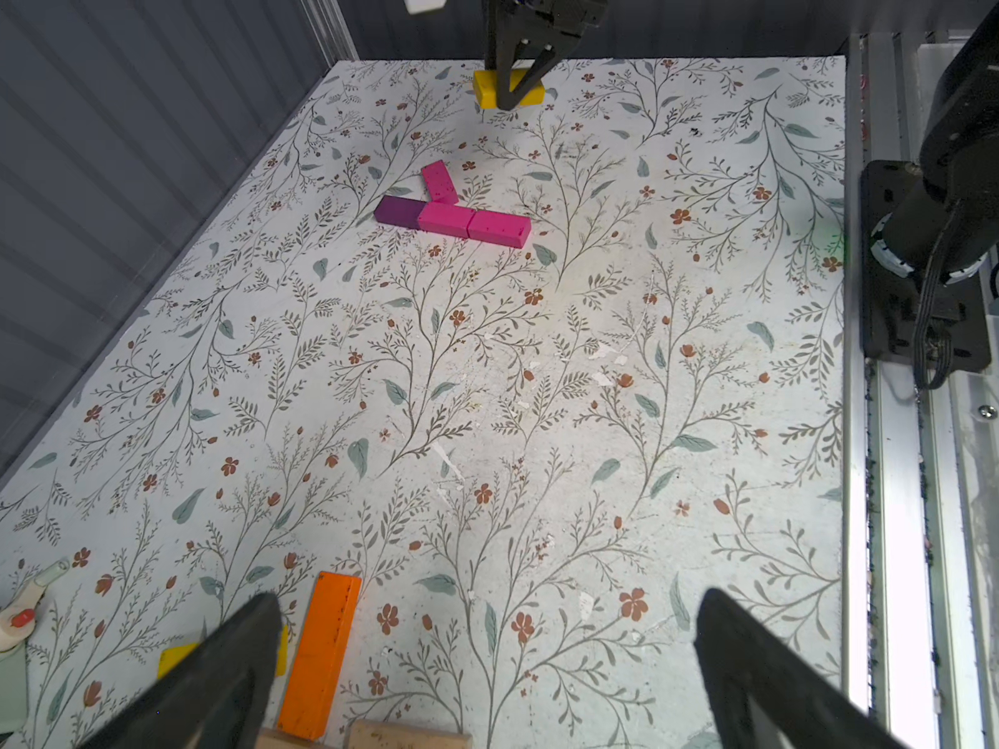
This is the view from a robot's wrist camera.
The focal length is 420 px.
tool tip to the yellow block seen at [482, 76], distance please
The yellow block seen at [482, 76] is located 394 mm from the end effector's fingertips.
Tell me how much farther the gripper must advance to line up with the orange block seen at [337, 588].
In the pointing direction, the distance still to close between the jaws and the orange block seen at [337, 588] is 139 mm.
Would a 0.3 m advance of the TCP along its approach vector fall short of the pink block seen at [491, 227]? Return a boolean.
true
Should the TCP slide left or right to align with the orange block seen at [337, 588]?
The lateral correction needed for the orange block seen at [337, 588] is to the left.
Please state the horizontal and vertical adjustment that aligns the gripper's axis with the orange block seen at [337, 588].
To line the gripper up with the orange block seen at [337, 588] in its own frame, it should move 104 mm to the left and 175 mm down.
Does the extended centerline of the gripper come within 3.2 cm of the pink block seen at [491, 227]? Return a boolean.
true
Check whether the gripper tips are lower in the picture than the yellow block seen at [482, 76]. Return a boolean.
True.
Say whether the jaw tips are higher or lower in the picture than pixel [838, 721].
The jaw tips are higher in the picture.
